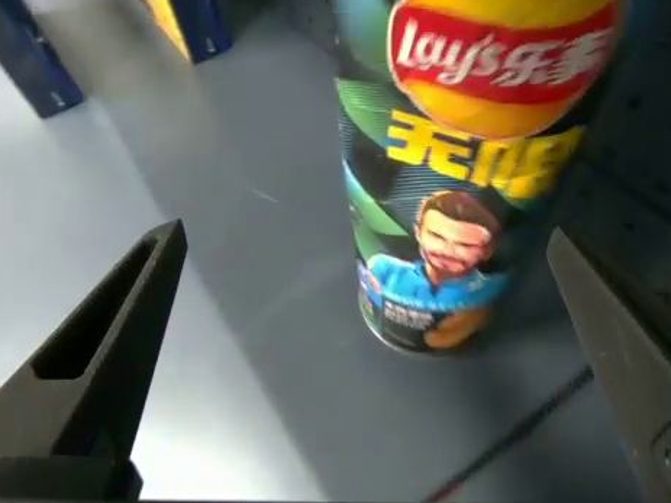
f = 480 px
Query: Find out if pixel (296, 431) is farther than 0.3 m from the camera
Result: No.
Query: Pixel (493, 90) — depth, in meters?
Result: It's 0.097 m away.
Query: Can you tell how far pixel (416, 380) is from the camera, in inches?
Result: Its depth is about 8.8 in.
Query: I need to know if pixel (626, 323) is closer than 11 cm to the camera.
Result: Yes.
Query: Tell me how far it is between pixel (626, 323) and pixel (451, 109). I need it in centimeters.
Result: Approximately 5.6 cm.
